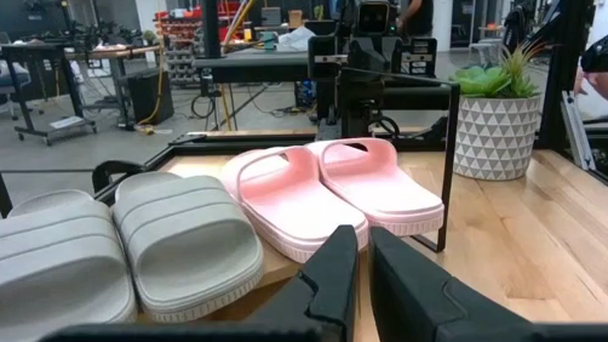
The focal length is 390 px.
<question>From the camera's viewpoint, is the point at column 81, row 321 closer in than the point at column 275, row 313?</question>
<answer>no</answer>
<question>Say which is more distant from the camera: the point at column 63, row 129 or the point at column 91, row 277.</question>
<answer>the point at column 63, row 129</answer>
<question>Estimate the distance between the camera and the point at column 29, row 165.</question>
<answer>about 274.4 cm</answer>
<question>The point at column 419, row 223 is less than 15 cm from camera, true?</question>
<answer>no</answer>
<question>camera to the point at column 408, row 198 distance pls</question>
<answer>about 38.2 cm</answer>
